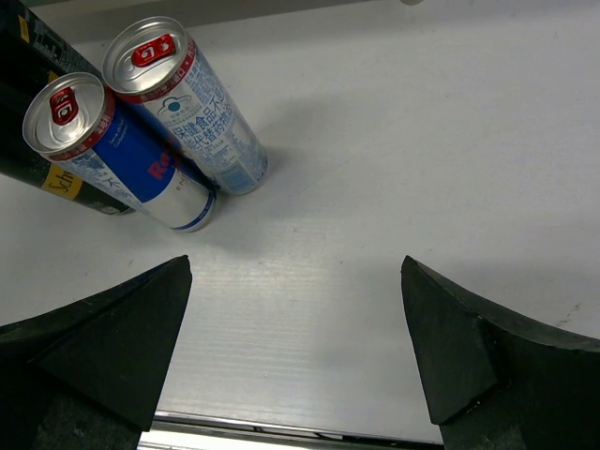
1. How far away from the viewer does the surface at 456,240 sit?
About 10.0 in.
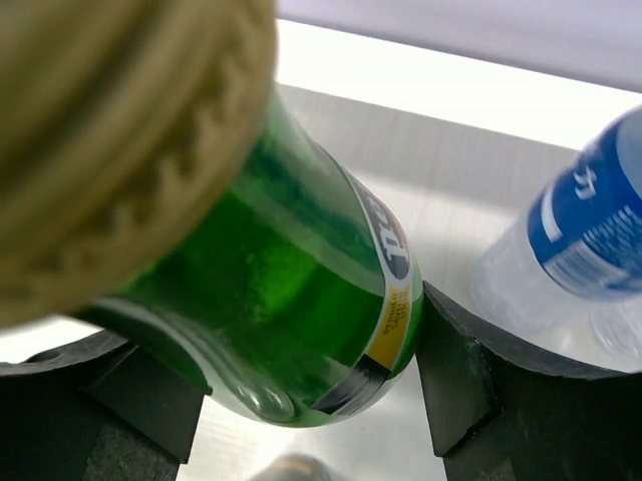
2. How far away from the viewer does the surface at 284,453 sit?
About 11.8 in.
